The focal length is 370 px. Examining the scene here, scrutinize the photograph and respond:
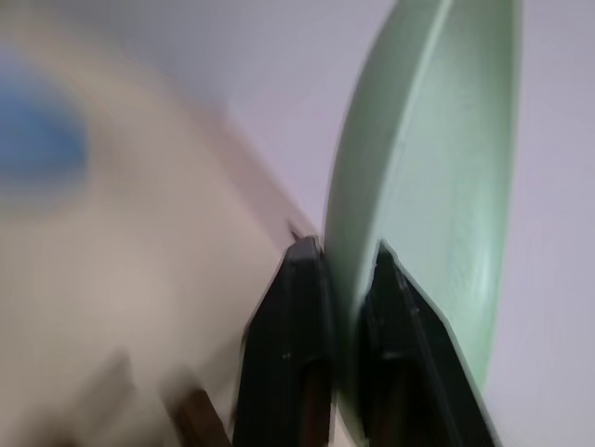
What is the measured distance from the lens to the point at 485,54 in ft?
0.502

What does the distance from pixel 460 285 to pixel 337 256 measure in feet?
0.494

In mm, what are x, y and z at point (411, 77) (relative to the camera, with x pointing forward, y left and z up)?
(66, -21, 26)

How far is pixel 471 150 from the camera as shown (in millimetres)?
174

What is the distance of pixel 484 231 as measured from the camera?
0.200m

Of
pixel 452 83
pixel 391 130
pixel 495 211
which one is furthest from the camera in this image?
pixel 495 211

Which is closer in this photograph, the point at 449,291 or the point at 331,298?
the point at 331,298

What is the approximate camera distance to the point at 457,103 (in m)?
0.153

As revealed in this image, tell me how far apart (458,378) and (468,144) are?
0.454ft

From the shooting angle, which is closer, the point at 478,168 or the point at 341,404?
the point at 341,404

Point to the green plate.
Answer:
[437, 186]

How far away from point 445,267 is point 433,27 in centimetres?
14.0

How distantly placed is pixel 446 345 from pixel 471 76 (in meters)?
0.132

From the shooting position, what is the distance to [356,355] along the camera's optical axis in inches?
2.58

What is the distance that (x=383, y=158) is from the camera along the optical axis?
0.065m

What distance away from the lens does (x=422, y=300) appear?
0.066 meters

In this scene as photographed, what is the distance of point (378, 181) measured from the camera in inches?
2.56

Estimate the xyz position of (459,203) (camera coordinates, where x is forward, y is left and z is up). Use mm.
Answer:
(180, -82, 10)
